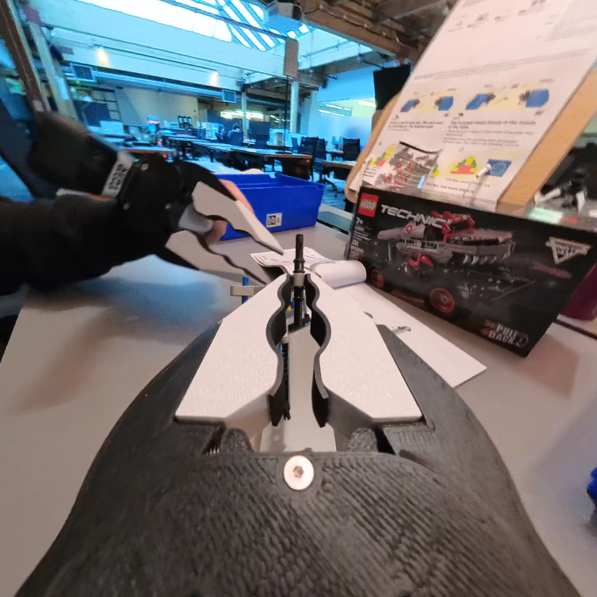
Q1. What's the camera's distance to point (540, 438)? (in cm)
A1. 19.9

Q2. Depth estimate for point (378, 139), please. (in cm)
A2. 52.9

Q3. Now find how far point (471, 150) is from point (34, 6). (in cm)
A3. 718.8

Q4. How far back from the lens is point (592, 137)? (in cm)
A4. 320.8

